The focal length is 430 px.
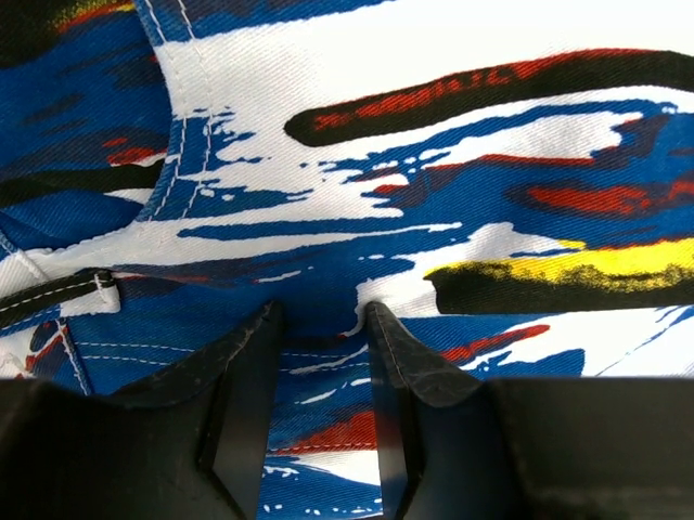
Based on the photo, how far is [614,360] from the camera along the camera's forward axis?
153 millimetres

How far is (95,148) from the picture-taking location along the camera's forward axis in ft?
0.382

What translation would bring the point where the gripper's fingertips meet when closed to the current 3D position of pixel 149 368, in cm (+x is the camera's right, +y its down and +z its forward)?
(-6.2, 2.0, 0.0)

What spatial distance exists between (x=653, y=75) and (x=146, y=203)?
14.0 centimetres

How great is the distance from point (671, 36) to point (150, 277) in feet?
0.531

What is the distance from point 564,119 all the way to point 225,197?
0.315ft

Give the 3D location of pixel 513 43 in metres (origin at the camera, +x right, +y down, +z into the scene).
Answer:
(0.045, -0.056, 0.108)

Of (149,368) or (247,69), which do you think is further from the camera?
(149,368)

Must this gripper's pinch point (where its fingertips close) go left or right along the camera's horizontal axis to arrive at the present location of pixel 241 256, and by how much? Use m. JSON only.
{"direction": "left", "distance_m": 0.024}

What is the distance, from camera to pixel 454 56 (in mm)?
108

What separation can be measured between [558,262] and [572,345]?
3.6 cm

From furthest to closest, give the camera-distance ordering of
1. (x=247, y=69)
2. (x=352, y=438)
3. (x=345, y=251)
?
(x=352, y=438)
(x=345, y=251)
(x=247, y=69)

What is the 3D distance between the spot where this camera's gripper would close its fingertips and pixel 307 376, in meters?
0.024

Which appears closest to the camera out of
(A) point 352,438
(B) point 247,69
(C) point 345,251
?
(B) point 247,69

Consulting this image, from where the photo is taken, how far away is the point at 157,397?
0.067 m

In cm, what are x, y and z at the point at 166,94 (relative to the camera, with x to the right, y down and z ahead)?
(-4.5, -4.4, 11.1)

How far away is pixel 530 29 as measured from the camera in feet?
0.347

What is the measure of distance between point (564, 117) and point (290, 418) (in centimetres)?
13.3

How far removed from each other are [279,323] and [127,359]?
58 mm

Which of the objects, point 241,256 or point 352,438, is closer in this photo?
point 241,256

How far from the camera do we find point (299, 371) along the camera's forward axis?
0.151 metres

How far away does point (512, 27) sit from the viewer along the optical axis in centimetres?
10.6

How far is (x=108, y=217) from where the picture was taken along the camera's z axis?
0.408ft

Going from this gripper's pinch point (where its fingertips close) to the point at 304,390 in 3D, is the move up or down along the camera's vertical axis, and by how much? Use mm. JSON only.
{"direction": "down", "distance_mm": 29}

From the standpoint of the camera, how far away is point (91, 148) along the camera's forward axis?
116 millimetres

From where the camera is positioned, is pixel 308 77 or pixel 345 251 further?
pixel 345 251

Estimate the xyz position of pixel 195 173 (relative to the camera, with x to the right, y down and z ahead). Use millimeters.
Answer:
(-39, -24, 115)
